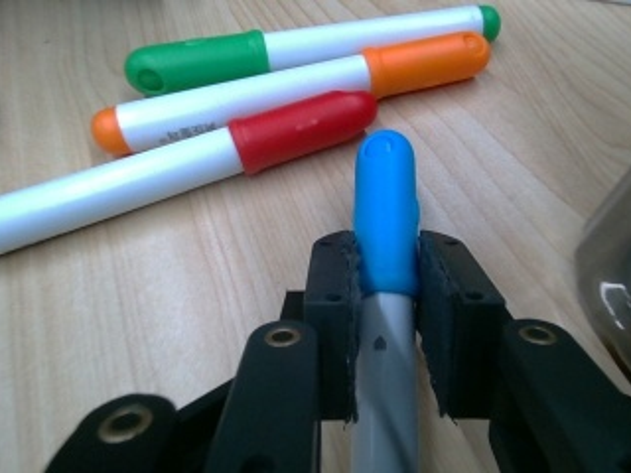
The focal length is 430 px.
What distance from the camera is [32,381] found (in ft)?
0.37

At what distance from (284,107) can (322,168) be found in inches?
0.88

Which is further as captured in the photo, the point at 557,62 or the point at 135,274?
the point at 557,62

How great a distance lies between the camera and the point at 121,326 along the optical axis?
0.12m

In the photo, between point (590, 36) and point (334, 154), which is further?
point (590, 36)

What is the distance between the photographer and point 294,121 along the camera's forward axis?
132 millimetres

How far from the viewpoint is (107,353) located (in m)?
0.12

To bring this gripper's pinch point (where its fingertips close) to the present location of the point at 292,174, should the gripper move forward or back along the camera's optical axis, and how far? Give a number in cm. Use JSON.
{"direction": "forward", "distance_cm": 2.9}

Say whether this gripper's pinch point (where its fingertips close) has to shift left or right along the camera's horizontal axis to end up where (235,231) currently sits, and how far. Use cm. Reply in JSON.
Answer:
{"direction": "left", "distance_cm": 4.2}

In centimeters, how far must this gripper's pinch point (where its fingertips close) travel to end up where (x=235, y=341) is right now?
4.5

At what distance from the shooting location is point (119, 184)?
12.6cm

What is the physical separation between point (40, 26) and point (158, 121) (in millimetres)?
89

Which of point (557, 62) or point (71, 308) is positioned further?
point (557, 62)

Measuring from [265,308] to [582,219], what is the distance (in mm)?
101

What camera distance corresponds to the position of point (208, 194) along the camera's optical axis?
13.8cm

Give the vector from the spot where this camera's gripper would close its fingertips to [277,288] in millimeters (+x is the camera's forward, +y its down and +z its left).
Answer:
(11, 8, 29)

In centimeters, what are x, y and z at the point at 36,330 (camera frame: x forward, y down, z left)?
(11.9, 2.5, 7.4)

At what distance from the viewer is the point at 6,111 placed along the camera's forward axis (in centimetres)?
15.7

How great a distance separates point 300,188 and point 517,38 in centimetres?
11.3

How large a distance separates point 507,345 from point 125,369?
0.10 meters

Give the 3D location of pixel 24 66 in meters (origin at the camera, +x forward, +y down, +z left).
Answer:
(0.167, -0.063, 0.107)

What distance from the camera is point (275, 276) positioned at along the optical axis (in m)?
0.12

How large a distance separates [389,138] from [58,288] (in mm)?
100

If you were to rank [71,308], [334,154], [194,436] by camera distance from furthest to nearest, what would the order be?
[334,154], [71,308], [194,436]

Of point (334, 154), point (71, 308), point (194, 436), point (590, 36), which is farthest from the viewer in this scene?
point (590, 36)

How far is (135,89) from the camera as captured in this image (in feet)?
0.53

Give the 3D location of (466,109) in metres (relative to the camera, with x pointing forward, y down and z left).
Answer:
(0.151, -0.046, -0.055)
